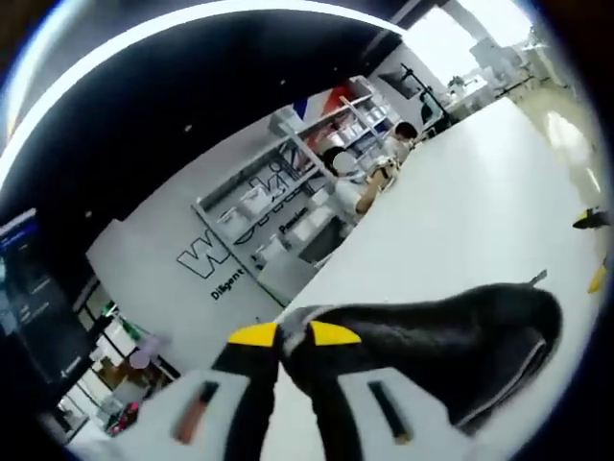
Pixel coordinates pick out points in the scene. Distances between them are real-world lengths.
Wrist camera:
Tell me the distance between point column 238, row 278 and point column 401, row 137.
About 8.8 ft
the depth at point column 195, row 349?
About 6.5 ft
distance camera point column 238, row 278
About 8.1 ft
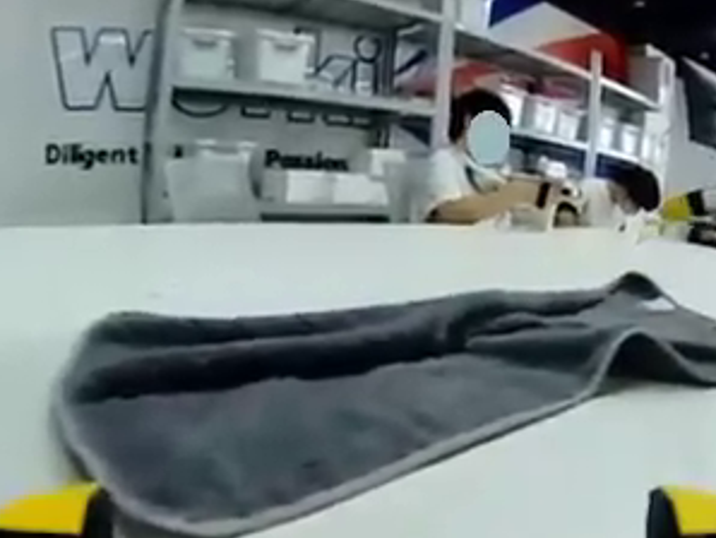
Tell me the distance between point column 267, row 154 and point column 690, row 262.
About 7.8 ft
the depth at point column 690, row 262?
About 3.6 ft
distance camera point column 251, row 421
About 0.9 ft
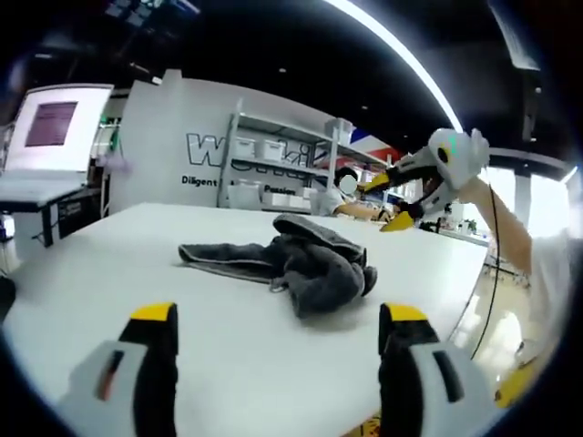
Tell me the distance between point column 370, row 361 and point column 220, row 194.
About 9.0 ft
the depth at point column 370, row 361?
About 0.5 ft
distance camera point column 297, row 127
About 8.1 ft
